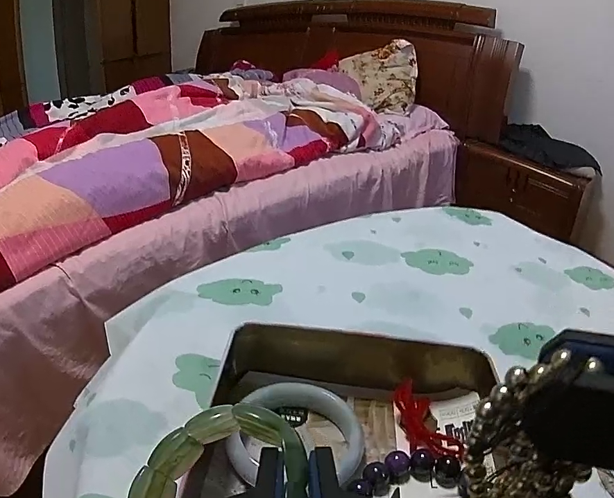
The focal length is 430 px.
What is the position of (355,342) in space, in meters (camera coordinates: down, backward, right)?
(0.052, -0.237, 0.028)

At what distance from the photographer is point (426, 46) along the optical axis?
1718mm

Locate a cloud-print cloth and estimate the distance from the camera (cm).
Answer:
[426, 261], 39.8 cm

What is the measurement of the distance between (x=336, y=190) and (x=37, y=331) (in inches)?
31.92

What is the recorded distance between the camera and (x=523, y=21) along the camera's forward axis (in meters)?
1.556

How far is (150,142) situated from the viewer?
91.3 centimetres

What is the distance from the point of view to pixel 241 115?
1.241 metres

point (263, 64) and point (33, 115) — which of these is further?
point (263, 64)

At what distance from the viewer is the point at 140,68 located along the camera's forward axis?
3084 mm

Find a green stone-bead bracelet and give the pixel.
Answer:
(176, 476)

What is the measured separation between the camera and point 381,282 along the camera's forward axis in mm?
365

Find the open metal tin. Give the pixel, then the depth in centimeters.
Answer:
(356, 339), 23.5 centimeters

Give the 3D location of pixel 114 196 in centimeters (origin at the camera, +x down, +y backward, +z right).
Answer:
(-11.9, -77.9, -37.1)

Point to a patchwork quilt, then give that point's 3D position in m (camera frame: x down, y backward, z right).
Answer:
(121, 178), at (-0.158, -0.801, -0.368)

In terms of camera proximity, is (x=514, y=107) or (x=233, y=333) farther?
(x=514, y=107)

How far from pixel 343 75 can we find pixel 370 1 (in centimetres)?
57.5

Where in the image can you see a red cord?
(415,420)

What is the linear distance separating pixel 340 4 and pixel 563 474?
7.811 feet

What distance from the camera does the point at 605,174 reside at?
1.541 metres

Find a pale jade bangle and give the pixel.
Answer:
(353, 427)

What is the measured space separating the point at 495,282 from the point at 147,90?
211.5cm

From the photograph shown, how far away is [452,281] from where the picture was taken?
37.3 cm

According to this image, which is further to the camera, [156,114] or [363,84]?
[363,84]
